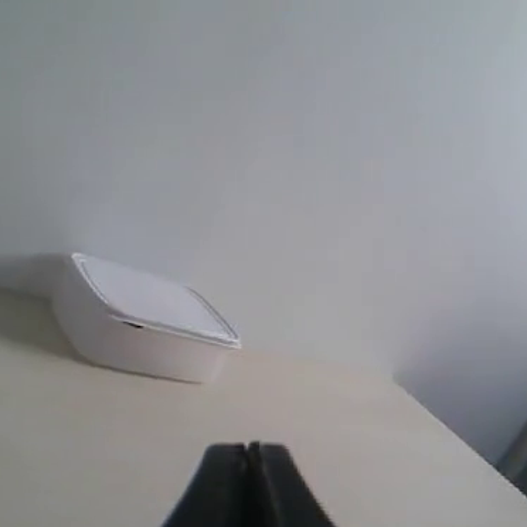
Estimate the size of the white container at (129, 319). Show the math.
Actual size ≈ 19.4 cm
Edges: (53, 298), (230, 350)
Size in pixels = √((230 - 53)² + (350 - 298)²) = 184 px
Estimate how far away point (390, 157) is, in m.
0.882
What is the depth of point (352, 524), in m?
0.651
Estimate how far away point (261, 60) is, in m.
0.722
